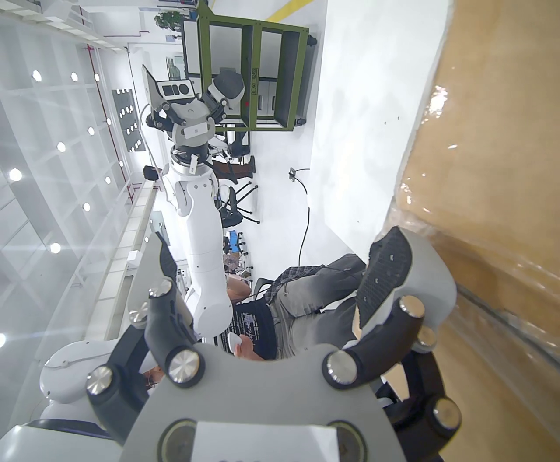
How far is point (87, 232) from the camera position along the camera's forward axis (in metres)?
4.928

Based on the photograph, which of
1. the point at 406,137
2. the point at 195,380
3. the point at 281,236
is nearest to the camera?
the point at 195,380

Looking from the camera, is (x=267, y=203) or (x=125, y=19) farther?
(x=125, y=19)

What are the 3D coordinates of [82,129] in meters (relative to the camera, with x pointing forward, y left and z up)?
(4.967, 4.724, 2.418)

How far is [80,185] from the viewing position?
189.88 inches

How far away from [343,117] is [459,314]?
1.280 feet

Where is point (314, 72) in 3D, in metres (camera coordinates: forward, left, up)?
(1.488, -0.321, 1.135)

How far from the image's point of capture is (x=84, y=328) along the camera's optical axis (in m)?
4.131

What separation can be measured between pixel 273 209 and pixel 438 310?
104.93 inches

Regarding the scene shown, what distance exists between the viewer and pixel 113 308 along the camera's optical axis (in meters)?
4.351

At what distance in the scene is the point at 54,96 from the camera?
414.5 cm

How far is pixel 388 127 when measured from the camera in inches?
11.79

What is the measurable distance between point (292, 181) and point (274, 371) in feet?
7.000

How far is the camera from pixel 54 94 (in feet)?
13.670

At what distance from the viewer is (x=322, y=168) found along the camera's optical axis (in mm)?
485

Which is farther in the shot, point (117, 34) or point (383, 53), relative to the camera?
point (117, 34)

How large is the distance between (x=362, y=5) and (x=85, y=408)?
2.667ft

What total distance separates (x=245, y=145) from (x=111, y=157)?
496.4 centimetres

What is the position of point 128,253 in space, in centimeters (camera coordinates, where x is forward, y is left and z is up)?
(521.1, 360.0, -70.3)

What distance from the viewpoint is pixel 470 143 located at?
75mm

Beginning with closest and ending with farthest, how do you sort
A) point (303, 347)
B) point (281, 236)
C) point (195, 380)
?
point (195, 380)
point (303, 347)
point (281, 236)

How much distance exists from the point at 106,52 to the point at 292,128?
6619 millimetres
